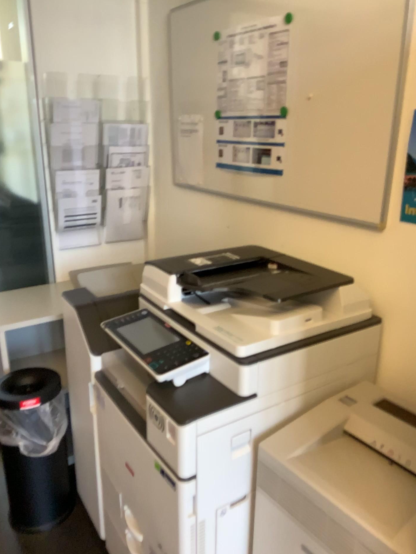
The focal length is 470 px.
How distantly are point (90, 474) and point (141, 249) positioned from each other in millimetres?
1178

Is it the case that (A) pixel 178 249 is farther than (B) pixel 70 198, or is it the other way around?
(A) pixel 178 249

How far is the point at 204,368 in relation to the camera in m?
1.20

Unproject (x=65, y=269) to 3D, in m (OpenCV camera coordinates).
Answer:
(-0.71, -0.04, 2.35)

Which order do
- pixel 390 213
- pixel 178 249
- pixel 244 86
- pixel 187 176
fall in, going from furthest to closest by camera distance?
pixel 178 249, pixel 187 176, pixel 244 86, pixel 390 213

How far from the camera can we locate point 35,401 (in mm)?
1730

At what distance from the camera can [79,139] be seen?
215cm

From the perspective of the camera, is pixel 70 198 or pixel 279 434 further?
pixel 70 198

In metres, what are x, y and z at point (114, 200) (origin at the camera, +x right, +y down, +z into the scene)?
(-0.48, -0.39, 2.38)

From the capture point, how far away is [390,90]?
1212mm

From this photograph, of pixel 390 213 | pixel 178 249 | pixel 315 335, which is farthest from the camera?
pixel 178 249

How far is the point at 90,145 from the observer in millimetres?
2200

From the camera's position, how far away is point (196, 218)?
87.0 inches

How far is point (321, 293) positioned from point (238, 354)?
0.31 metres

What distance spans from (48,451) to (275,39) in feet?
5.61

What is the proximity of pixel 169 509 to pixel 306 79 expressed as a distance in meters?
1.31

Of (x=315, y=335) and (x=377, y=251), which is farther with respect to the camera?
(x=377, y=251)

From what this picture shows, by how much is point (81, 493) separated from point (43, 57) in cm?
191

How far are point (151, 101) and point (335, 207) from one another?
1.28 m

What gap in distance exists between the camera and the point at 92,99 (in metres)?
2.20

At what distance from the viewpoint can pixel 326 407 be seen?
122 cm

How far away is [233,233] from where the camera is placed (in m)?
1.99

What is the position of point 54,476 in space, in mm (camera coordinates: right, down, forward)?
(-618, 805, 1892)
